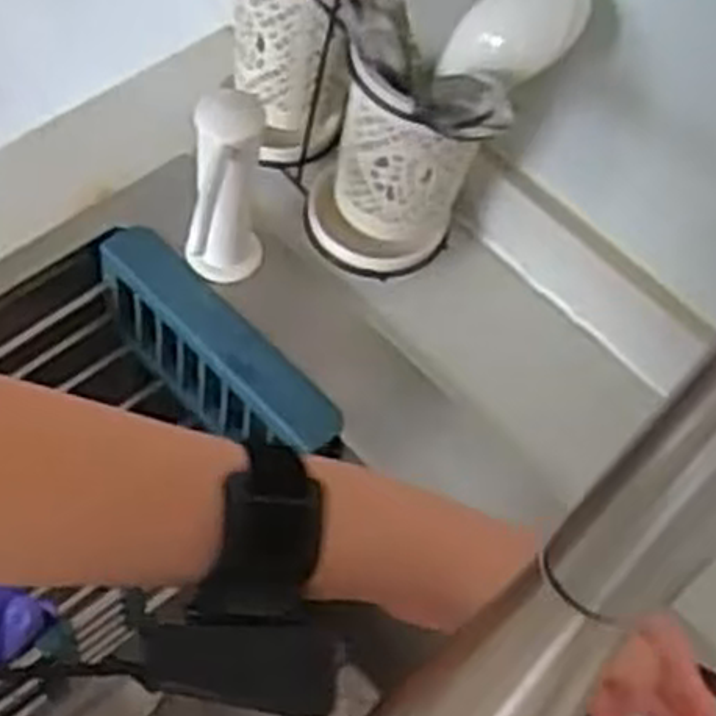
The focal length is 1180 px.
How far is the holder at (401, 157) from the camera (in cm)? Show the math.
Edge pixels: (403, 101), (339, 268)
Physical span ~ 10.2 cm
Span in pixels = sqrt((403 - 339)**2 + (268 - 101)**2) = 179 px
Depth = focal length * physical span / span in pixels = 1180 * 10.2 / 179 = 67.2 cm
